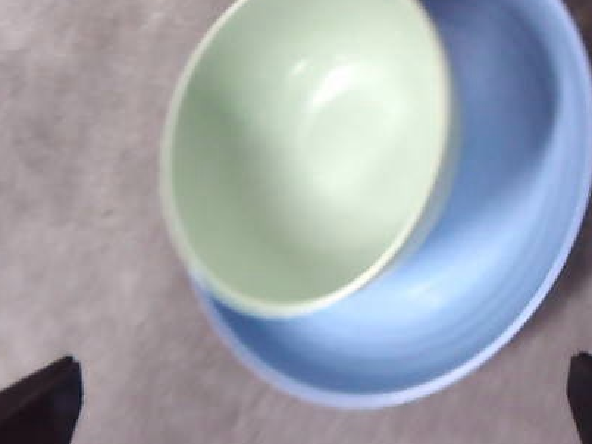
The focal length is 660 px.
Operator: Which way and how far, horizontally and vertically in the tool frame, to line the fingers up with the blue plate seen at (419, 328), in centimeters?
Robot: Right 3.9 cm; down 7.1 cm.
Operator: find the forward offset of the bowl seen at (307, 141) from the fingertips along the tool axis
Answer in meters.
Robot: 0.208 m.
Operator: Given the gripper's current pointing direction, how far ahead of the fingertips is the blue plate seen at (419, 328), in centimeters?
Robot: 13.6 cm.
